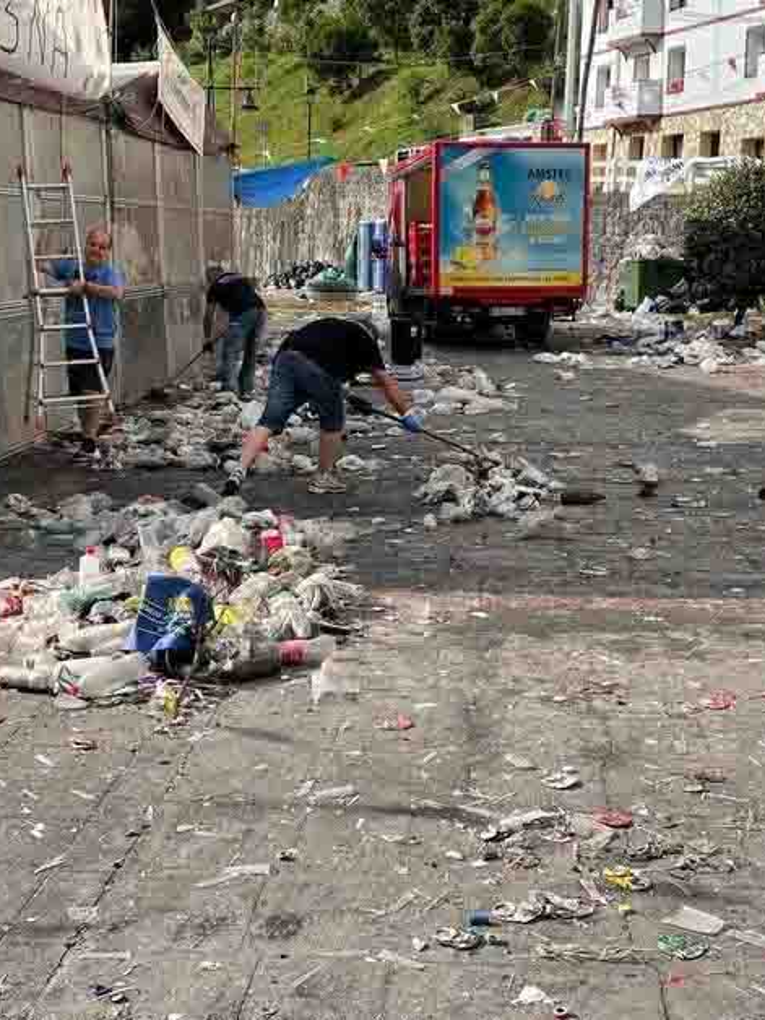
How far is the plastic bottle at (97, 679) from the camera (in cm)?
557.8
